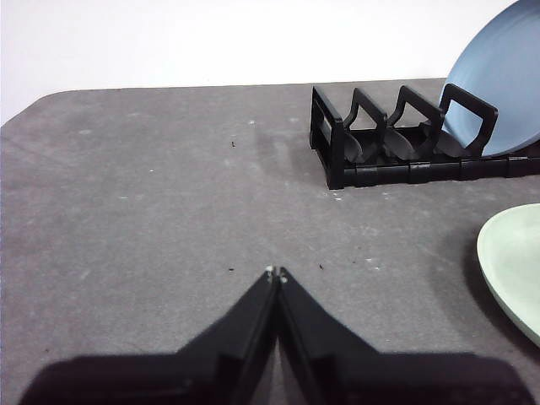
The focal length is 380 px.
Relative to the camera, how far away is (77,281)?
0.30 metres

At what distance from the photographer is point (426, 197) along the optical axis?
1.308 ft

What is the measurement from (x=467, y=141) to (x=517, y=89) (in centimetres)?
7.6

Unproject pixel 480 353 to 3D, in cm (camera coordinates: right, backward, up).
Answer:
(12.9, -24.3, -9.5)

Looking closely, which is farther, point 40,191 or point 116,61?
point 116,61

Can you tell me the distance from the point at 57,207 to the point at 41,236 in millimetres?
47

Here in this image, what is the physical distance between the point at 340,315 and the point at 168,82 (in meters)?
0.62

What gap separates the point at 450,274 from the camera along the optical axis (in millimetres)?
303

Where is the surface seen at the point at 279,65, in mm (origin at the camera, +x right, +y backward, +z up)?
(7, -748, 269)

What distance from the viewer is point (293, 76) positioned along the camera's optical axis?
762mm

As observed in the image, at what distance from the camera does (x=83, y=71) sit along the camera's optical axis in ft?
2.34

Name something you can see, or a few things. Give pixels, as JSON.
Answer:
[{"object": "rack", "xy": [371, 143]}]

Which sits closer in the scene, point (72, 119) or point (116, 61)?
point (72, 119)

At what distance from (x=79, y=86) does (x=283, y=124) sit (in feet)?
1.38

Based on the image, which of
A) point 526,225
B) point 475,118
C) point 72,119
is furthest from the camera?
point 72,119

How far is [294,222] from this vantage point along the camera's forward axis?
36.3cm

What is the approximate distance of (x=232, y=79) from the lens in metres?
0.75

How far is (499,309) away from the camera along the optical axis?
0.894 feet
